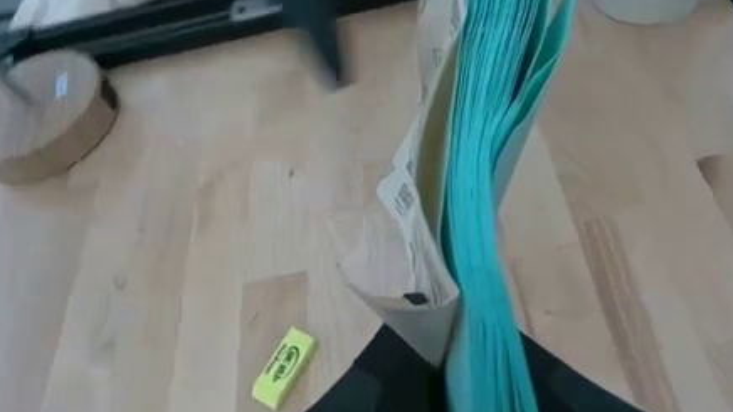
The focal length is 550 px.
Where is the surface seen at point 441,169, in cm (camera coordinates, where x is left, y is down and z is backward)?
(-1.1, -0.6, -8.3)

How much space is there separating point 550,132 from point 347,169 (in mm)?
159

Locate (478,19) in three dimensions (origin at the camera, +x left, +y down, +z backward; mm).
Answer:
(-18, -30, -88)

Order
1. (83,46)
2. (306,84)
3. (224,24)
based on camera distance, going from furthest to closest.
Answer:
1. (83,46)
2. (224,24)
3. (306,84)

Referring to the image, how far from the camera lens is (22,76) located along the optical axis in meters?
0.546

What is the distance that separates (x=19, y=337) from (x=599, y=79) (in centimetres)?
48.6

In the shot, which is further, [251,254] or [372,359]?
[251,254]

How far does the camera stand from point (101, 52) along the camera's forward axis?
1.879ft

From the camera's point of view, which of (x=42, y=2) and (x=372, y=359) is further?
(x=42, y=2)

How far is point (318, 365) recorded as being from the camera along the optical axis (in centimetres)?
34.4

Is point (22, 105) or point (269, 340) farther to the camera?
point (22, 105)

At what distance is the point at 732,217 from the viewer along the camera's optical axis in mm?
338

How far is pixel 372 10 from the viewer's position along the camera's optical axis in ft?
1.790

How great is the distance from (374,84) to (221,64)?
0.165m

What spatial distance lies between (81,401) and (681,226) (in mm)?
414

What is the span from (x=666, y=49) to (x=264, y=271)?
36.4cm

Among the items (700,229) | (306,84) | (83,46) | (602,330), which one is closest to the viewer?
(602,330)

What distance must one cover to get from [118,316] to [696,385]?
380 mm

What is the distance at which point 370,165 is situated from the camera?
43.1 centimetres

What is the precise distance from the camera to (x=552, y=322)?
12.83 inches

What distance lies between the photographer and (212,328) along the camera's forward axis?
14.86 inches

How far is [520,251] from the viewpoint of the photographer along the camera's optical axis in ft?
1.176

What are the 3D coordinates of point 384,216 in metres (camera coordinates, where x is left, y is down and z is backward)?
(-0.013, 0.008, -0.399)
